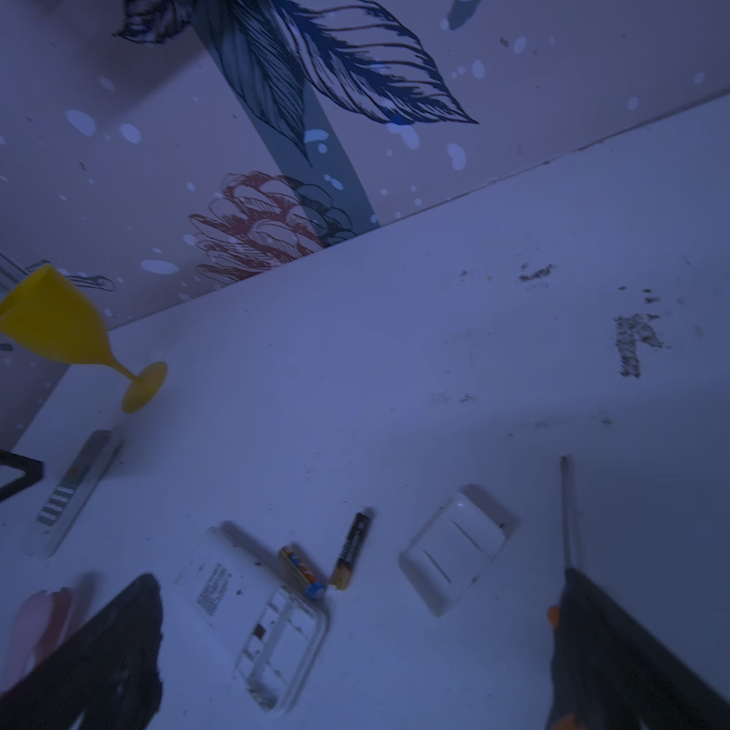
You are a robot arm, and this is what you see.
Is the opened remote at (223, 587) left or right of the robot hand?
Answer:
left
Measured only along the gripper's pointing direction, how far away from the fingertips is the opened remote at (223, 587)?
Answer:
approximately 11.9 cm
